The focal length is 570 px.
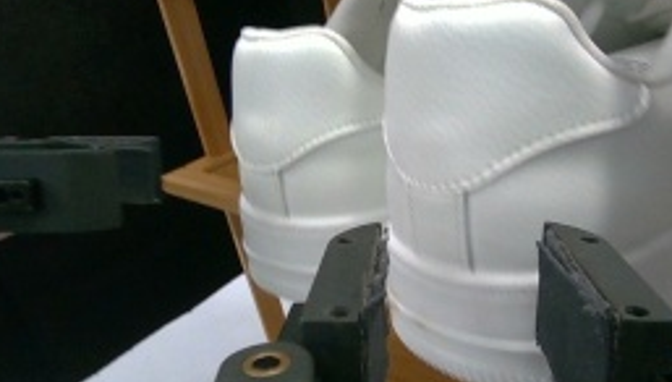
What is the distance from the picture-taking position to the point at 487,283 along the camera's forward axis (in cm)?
13.7

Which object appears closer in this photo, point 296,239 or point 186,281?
point 296,239

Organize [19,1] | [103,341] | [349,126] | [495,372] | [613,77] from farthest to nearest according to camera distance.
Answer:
[103,341] → [19,1] → [349,126] → [495,372] → [613,77]

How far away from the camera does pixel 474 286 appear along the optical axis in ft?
0.458

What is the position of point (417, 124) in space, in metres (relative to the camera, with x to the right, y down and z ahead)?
(0.021, -0.017, 0.143)

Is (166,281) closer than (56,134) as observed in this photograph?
No

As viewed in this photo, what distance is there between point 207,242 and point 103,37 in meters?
0.496

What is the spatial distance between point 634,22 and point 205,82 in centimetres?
28.6

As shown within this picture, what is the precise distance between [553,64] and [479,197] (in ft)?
0.113

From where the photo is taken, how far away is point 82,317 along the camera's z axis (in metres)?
1.267

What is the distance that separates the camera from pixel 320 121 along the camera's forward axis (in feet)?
0.625

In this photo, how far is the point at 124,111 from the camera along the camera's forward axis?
50.21 inches

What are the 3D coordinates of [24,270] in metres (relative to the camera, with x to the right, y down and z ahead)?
(-0.597, 0.158, 1.178)

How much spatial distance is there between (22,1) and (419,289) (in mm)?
1190

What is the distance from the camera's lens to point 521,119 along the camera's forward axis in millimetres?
127

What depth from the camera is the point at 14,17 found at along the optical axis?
1.129 metres

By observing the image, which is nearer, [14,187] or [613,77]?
[613,77]

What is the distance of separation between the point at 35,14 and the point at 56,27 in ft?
0.126

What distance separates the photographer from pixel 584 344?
0.076 meters

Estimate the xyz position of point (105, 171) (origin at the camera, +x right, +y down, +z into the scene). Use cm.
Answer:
(-7.3, -0.6, 19.5)

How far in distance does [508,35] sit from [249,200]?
0.119m

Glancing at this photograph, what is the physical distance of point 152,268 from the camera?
4.445ft

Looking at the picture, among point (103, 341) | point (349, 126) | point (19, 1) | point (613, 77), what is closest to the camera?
point (613, 77)
